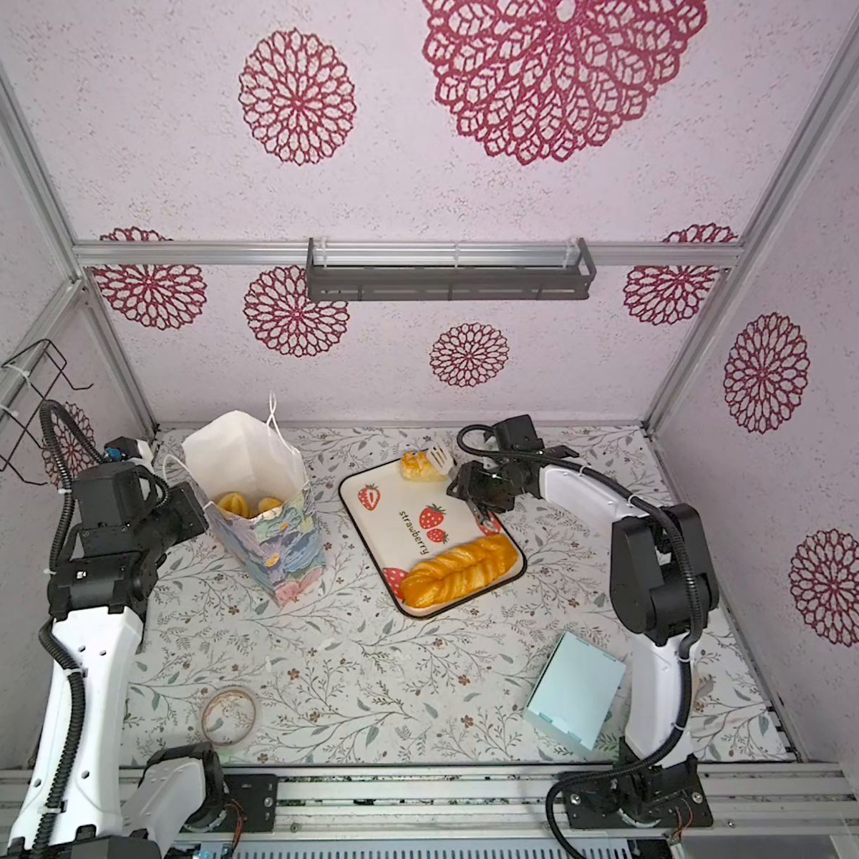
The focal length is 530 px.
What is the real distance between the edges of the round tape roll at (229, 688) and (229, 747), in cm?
8.4
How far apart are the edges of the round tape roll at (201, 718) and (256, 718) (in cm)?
8.7
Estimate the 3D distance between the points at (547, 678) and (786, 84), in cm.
94.5
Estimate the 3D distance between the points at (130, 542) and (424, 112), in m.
0.734
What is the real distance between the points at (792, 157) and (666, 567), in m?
0.717
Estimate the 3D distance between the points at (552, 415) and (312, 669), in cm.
80.9
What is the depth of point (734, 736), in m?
0.816
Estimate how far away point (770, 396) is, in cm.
92.5
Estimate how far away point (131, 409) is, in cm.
120.8
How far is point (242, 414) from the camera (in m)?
0.885
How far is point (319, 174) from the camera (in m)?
0.861
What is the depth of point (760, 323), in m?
0.944
